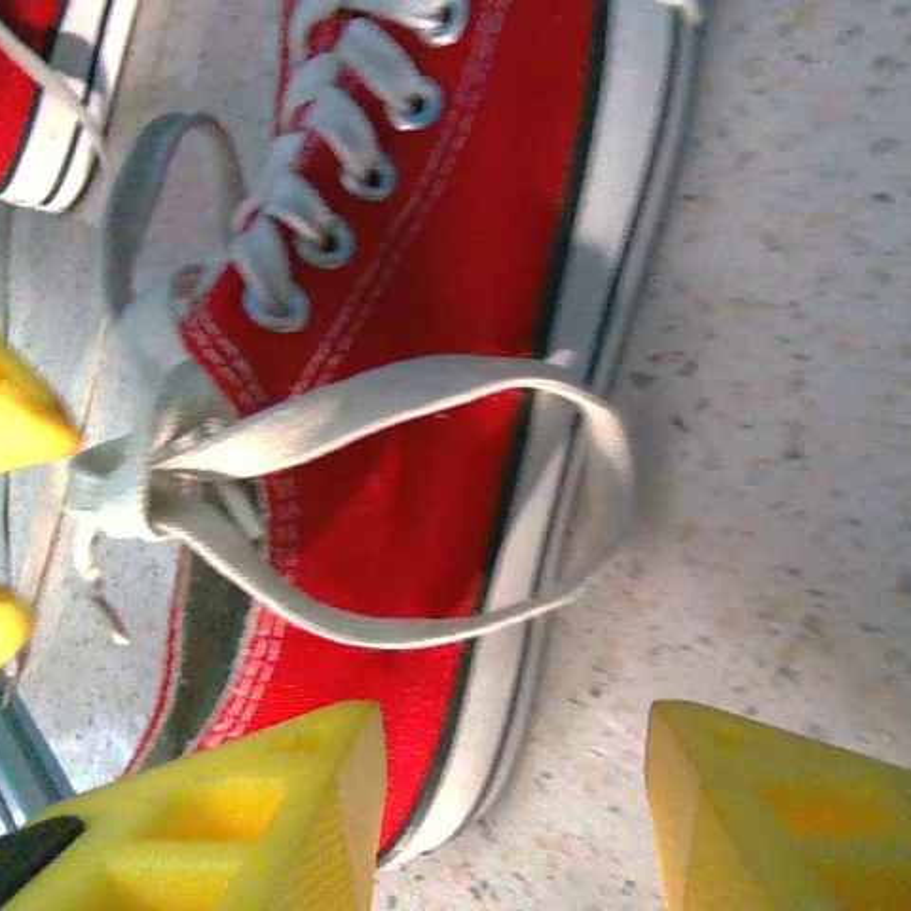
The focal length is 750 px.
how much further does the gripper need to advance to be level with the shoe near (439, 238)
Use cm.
6.4 cm more.
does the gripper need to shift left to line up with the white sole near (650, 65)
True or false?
false
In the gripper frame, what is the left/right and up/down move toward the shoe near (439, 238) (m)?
The sideways and vertical offset from the gripper's axis to the shoe near (439, 238) is 0.013 m to the left and 0.050 m up.
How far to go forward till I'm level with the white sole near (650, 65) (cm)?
6.8 cm along the approach axis.
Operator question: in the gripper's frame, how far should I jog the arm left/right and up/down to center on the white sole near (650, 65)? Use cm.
It's 2.2 cm to the right and 7.7 cm up.
